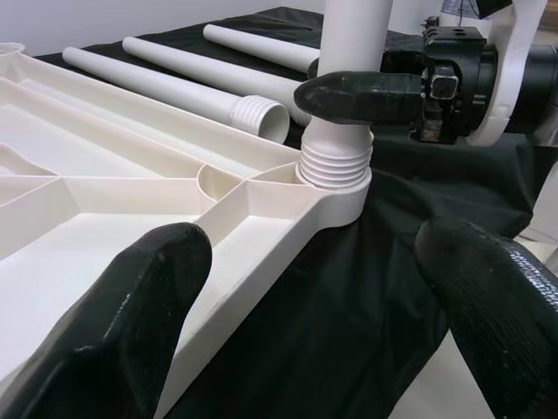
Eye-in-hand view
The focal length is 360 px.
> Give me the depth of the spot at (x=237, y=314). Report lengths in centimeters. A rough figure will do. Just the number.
17
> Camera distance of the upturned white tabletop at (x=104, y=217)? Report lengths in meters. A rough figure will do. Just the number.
0.21
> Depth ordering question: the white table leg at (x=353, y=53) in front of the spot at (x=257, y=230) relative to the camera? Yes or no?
Yes.
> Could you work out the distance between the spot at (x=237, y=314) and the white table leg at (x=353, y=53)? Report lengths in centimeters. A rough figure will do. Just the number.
14
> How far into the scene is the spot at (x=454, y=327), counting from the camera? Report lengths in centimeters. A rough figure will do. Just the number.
8
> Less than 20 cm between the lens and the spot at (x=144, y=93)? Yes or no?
No.
